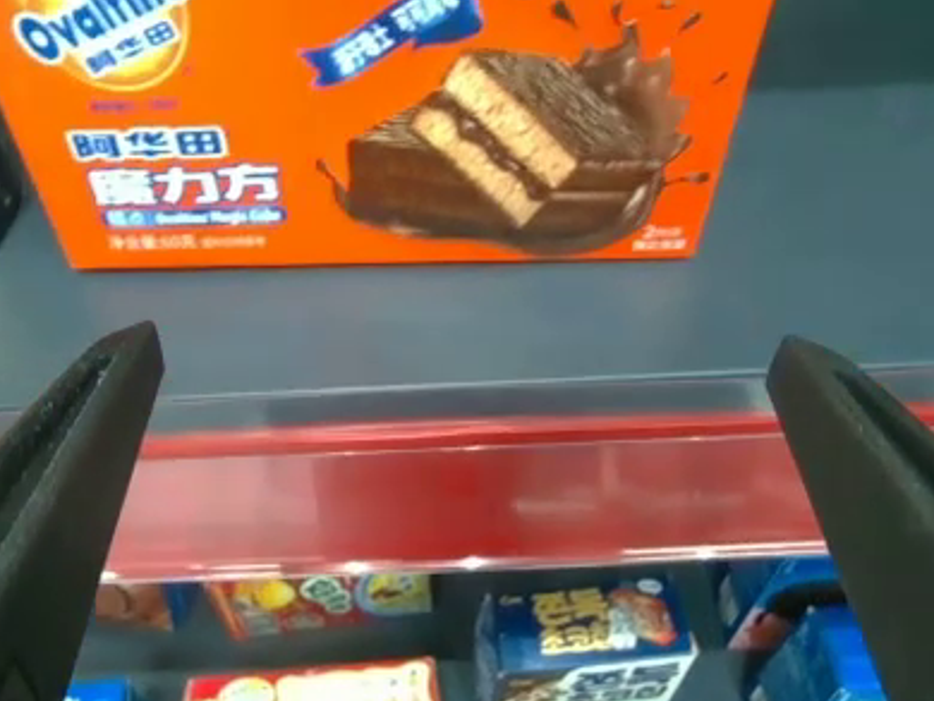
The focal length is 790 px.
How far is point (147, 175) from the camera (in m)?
0.200
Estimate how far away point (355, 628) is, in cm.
54.9
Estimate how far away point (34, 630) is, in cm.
8.5
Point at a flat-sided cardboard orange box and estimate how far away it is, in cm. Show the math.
Location: (355, 106)
Edges: (5, 116), (736, 116)
Size in the image = 736 - 5 = 731 px
True size ~ 17.6 cm
Depth = focal length * true size / size in the image = 790 * 17.6 / 731 = 19.0 cm
